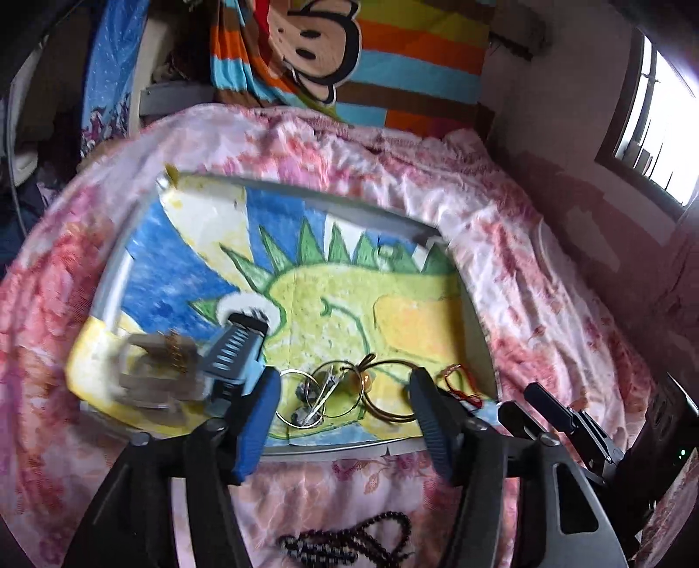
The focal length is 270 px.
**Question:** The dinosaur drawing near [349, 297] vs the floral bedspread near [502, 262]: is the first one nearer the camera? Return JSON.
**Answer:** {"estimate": true}

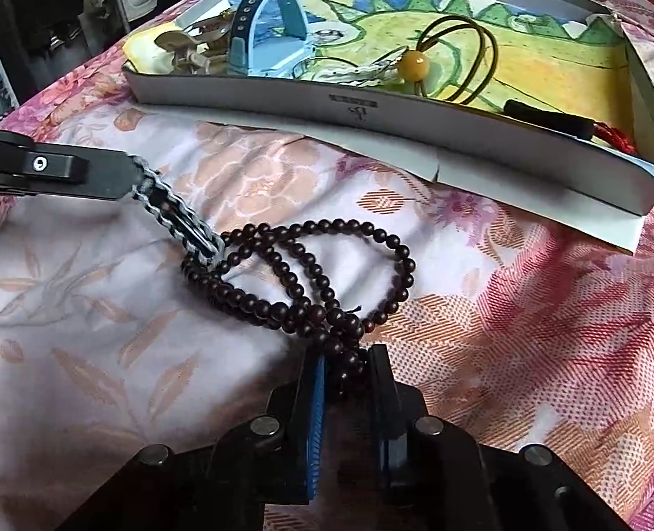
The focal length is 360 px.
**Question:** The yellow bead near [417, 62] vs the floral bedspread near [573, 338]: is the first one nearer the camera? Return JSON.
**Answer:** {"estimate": false}

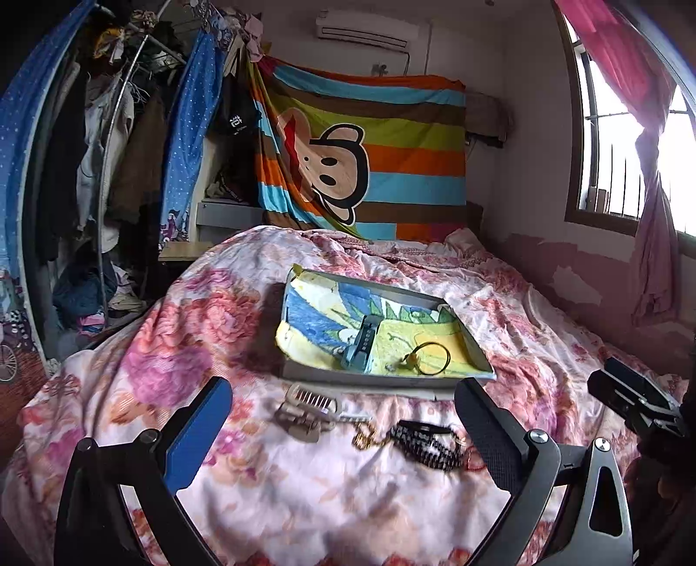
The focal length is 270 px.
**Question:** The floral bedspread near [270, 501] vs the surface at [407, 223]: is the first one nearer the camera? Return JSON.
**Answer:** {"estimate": true}

